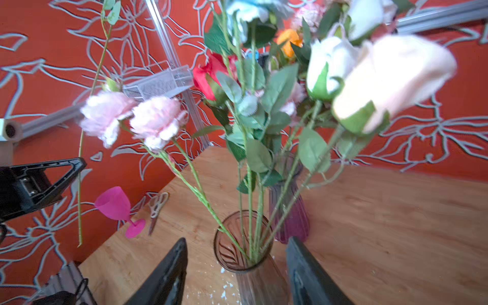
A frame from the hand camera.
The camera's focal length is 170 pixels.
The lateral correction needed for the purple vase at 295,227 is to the right.
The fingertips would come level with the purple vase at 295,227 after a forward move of 24 centimeters.
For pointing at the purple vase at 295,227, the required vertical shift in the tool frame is down.
